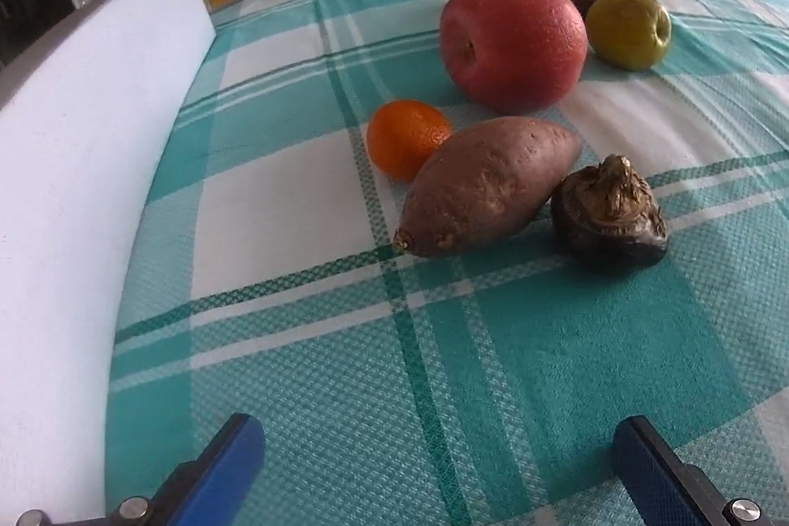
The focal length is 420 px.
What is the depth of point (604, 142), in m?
0.171
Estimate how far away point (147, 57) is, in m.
0.185
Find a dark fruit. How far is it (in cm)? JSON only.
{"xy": [604, 213], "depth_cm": 12.3}
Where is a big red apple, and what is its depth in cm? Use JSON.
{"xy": [513, 40], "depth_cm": 14.2}
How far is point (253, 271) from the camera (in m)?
0.152
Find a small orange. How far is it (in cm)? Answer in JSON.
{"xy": [406, 133], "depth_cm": 14.9}
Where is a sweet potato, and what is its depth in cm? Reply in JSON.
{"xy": [494, 173], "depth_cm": 12.1}
